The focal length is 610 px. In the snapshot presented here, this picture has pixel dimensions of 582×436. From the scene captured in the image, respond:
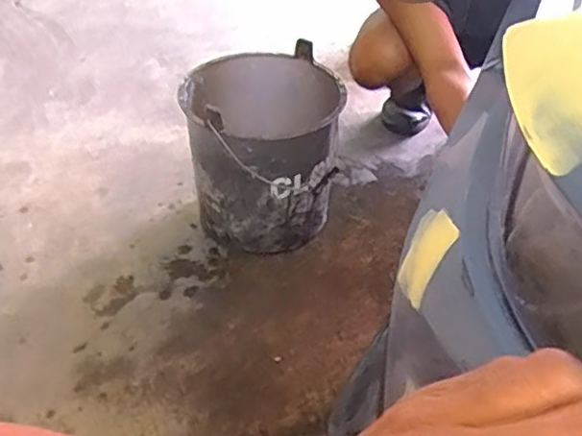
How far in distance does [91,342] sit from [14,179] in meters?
0.548

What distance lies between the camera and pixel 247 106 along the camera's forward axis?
1162mm

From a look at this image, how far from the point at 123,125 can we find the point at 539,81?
138.8cm

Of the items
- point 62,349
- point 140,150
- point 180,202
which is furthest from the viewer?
point 140,150

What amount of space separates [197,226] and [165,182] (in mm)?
159

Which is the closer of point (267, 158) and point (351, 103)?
point (267, 158)

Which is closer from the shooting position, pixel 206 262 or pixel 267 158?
pixel 267 158

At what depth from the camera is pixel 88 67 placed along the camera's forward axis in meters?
1.834

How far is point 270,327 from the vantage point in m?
1.082

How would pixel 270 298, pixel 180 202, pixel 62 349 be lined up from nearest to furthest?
pixel 62 349, pixel 270 298, pixel 180 202

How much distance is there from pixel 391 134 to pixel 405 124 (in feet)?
0.144

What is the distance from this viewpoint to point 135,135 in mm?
1519

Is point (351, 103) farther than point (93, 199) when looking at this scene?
Yes

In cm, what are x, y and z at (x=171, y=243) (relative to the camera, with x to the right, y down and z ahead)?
(-23.7, 5.0, 121.2)

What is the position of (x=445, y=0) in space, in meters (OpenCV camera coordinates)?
(0.285, -0.402, 1.132)

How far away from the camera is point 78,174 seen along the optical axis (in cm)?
141.1

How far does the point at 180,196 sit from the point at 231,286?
287mm

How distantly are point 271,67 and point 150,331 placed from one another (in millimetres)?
553

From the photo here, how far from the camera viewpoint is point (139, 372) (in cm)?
100.4

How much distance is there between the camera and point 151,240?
47.89 inches

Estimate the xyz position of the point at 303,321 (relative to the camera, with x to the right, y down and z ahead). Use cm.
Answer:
(2.2, 18.6, 110.4)

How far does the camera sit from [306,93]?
1176 millimetres

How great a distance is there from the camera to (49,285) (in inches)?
44.87
